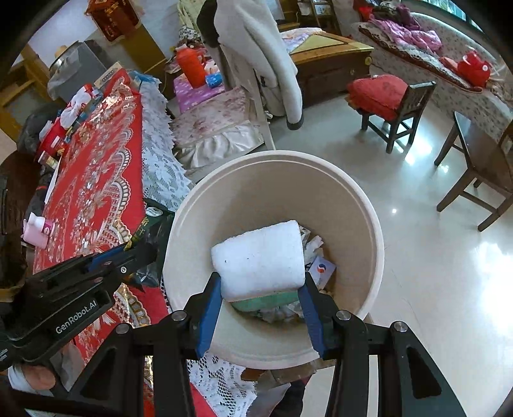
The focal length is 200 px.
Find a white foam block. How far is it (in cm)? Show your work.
Location: (259, 256)
Endpoints: (215, 271), (303, 253)
Span in pixels = sqrt((303 - 215)**2 + (271 - 253)**2) = 90 px
Real span ~ 5.3 cm
Depth = focal length * real span / span in pixels = 200 * 5.3 / 90 = 11.8 cm
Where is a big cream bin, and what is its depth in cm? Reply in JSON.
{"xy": [362, 205], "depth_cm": 20.1}
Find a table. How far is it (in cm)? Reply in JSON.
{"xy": [107, 171], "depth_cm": 31.8}
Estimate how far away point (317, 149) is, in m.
1.090
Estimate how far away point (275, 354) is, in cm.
17.6
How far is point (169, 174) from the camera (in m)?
0.441
